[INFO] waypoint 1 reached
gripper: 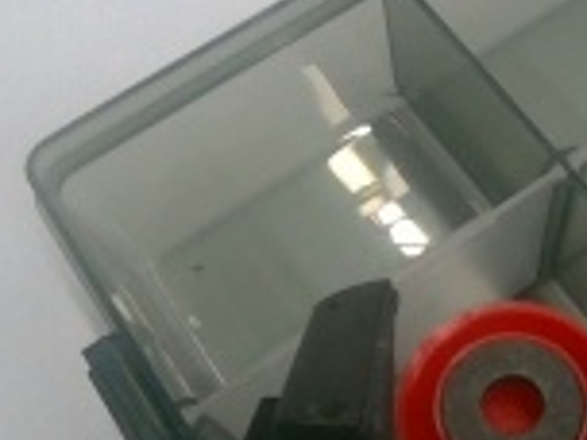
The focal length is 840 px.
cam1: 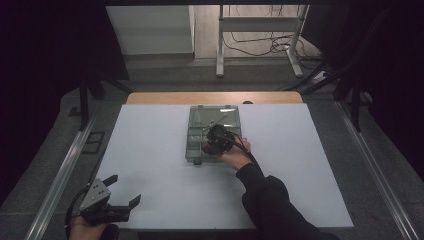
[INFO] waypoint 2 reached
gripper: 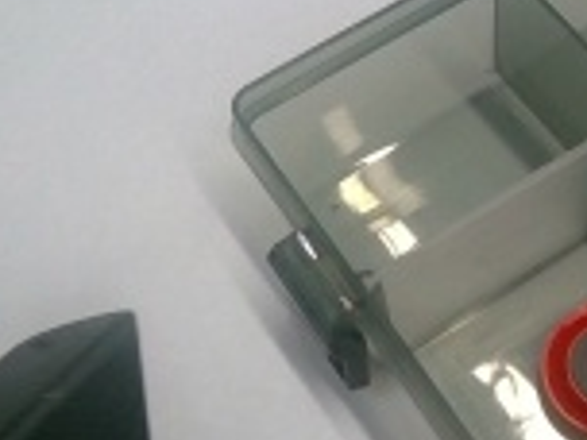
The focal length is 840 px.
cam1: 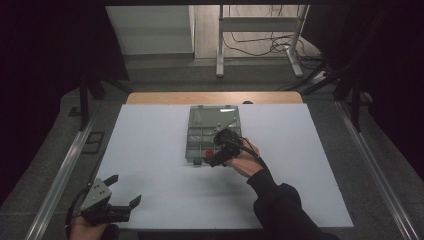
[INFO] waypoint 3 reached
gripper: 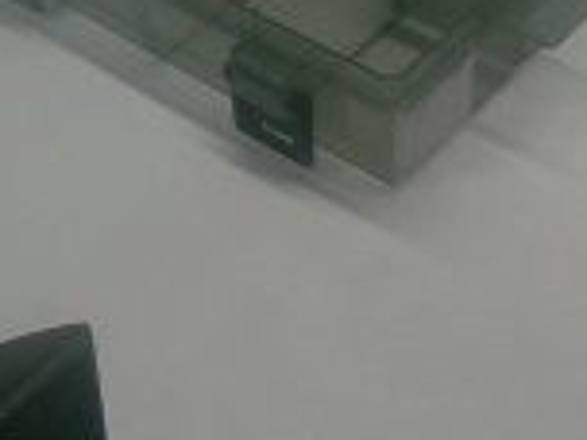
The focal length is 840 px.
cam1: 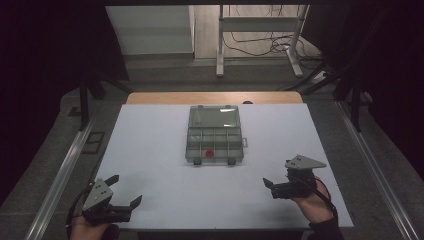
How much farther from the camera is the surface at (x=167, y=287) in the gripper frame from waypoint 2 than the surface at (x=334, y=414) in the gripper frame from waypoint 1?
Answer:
127 mm
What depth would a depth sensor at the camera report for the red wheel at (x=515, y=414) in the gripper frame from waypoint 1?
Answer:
~85 mm
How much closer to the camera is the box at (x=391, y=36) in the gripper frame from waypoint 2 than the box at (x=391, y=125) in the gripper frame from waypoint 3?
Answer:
41 mm
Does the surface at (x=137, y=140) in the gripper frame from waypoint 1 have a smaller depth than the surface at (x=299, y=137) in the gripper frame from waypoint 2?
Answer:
Yep
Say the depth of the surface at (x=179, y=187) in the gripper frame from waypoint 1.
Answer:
~154 mm
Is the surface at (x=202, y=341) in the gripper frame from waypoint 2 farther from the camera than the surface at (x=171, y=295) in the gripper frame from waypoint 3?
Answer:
Nope
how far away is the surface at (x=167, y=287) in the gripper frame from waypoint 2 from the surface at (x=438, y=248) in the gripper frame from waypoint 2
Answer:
~75 mm
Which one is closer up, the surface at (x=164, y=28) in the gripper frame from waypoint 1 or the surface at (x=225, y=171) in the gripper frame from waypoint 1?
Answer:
The surface at (x=225, y=171) in the gripper frame from waypoint 1
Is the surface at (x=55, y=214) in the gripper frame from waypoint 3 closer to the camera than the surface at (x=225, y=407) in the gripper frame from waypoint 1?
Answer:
Nope
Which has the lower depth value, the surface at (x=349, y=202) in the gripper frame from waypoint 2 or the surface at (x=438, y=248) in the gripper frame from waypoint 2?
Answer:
The surface at (x=438, y=248) in the gripper frame from waypoint 2
